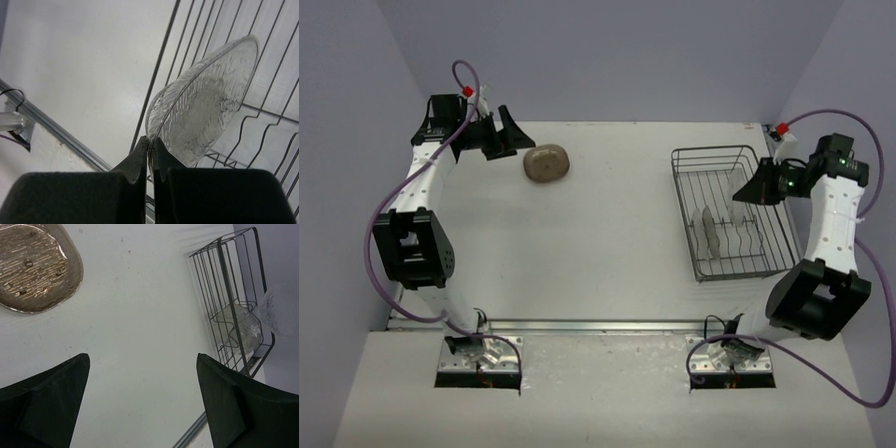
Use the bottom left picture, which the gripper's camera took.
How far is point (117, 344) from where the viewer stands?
0.409 metres

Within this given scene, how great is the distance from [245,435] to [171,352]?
441mm

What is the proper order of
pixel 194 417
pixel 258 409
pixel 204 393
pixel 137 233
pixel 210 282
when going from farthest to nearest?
pixel 210 282 > pixel 194 417 > pixel 137 233 > pixel 204 393 > pixel 258 409

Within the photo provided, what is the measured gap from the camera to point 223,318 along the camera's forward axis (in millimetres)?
615

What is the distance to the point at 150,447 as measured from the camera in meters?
0.469

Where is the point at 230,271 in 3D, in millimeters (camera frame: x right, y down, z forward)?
(289, -231, 715)

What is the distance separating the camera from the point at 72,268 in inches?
12.87

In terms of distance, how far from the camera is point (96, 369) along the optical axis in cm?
37.9

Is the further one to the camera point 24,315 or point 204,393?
point 24,315

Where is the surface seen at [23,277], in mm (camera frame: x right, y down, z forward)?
(-181, -84, 287)

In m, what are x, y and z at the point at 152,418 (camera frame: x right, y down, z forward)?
(0.006, 0.194, 0.473)

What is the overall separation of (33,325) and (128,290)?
0.194m

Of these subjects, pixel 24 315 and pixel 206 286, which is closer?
pixel 24 315

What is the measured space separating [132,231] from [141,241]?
1.10 inches

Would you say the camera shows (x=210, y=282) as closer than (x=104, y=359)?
No

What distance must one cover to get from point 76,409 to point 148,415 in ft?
1.208

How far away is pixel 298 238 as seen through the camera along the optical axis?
2.197ft

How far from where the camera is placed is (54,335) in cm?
32.9

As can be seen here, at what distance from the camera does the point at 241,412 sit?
0.251 ft

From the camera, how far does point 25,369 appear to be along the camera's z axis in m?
0.301

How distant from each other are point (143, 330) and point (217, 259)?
0.389 meters

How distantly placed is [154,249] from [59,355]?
0.319 m

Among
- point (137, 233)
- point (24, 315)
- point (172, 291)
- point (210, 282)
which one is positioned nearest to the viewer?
point (24, 315)
